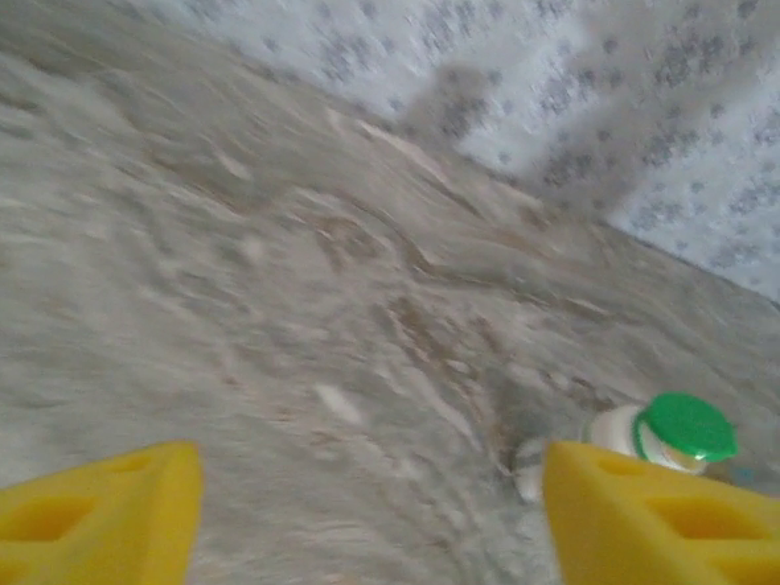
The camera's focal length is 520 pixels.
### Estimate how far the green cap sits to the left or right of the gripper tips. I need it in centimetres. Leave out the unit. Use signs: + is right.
15.8

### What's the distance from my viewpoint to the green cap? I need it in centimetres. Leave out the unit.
25.5

